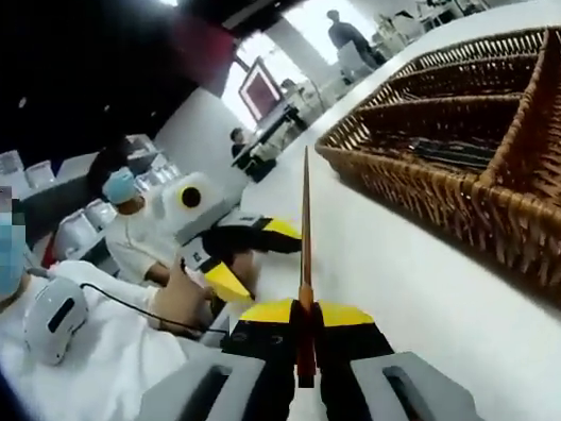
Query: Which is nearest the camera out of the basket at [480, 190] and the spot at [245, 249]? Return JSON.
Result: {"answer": "basket at [480, 190]"}
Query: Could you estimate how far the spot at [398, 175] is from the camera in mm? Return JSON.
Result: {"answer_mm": 123}
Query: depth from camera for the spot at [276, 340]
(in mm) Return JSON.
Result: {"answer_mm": 76}
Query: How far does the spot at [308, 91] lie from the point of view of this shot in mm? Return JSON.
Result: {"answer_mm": 2463}
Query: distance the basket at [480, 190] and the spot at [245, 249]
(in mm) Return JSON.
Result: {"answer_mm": 229}
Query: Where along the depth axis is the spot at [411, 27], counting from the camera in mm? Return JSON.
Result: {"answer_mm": 2265}
